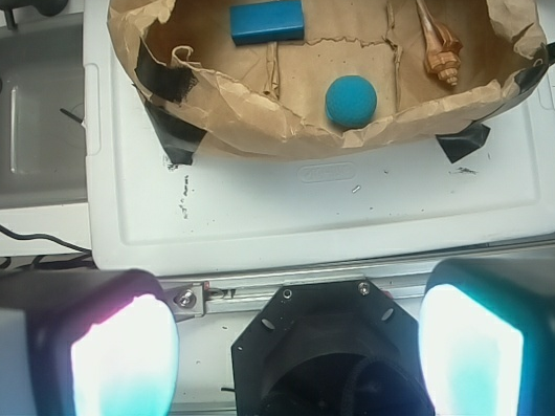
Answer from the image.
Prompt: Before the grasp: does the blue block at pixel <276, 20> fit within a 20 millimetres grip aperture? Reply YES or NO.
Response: NO

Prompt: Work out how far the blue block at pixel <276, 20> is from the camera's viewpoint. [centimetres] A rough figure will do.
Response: Around 28 centimetres

